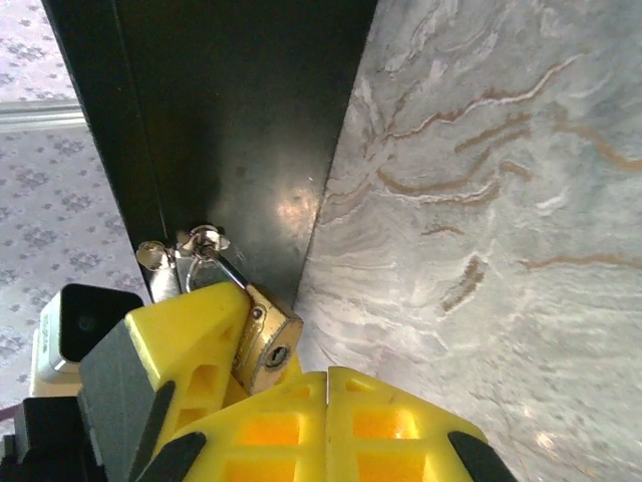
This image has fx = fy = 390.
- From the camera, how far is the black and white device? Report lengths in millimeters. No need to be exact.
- Approximately 184 mm.
